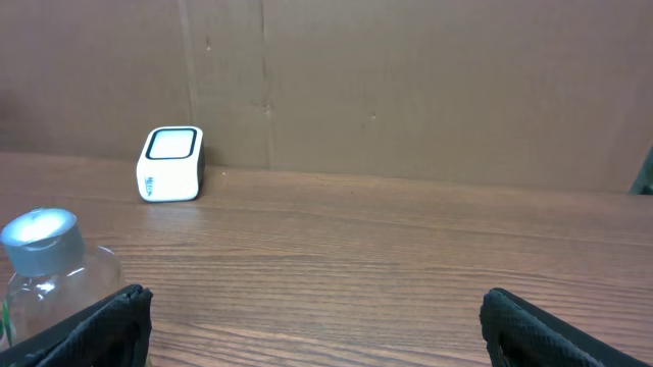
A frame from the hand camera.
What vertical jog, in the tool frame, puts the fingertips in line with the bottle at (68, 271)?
It's 4.7 cm down in the gripper's frame.
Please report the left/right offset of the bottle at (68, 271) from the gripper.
Estimate: 13.9 cm left.
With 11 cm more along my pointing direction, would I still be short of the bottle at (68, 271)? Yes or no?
No.
